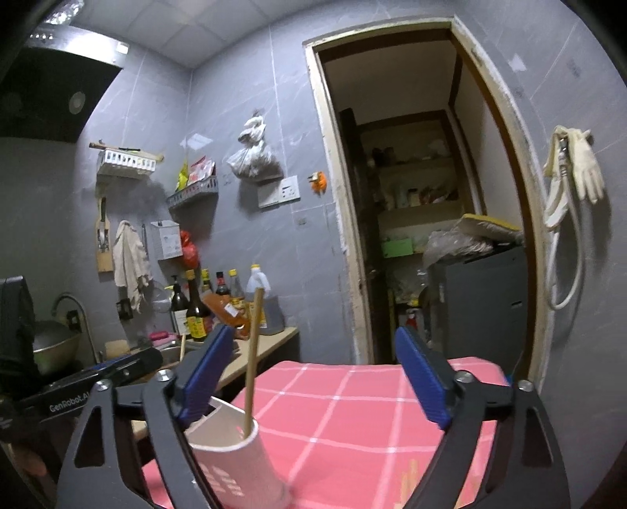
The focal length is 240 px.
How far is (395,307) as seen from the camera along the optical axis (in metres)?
1.853

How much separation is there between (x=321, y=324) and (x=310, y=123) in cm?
75.4

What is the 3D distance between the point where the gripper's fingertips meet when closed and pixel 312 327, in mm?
762

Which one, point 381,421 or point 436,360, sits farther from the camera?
point 381,421

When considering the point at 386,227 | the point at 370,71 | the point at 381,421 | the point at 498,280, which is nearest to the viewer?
the point at 381,421

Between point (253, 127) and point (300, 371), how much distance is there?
0.848m

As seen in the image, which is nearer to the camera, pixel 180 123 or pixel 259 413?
pixel 259 413

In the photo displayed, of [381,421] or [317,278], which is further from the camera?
[317,278]

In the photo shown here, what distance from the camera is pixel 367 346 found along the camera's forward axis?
2.647ft

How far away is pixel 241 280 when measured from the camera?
3.165ft

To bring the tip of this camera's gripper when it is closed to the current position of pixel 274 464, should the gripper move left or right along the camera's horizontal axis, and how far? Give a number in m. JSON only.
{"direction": "left", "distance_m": 0.049}

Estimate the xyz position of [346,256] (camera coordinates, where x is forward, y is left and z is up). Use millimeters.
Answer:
(804, -117, 18)

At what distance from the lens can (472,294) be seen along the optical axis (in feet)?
3.090

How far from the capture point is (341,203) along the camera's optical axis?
801 mm

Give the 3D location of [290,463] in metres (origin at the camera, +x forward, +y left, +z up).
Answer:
(0.225, 0.027, -0.256)

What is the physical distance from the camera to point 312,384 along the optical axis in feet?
1.374

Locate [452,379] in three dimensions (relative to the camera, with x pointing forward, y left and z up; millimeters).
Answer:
(71, -53, -44)

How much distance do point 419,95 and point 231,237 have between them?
6.334ft

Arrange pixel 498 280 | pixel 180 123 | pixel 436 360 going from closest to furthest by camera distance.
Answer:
1. pixel 436 360
2. pixel 498 280
3. pixel 180 123

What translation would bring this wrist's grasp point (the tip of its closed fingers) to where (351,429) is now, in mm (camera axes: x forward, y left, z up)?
(150, -56, -203)

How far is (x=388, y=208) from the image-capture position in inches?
76.72

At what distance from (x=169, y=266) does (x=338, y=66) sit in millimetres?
1581

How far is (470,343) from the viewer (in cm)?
94.9

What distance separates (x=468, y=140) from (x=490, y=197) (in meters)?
0.514

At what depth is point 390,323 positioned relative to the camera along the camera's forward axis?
159.8 cm

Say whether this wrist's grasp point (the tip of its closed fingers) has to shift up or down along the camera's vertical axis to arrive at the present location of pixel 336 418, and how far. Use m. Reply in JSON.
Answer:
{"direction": "down", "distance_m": 0.201}

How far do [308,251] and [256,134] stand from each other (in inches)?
19.11
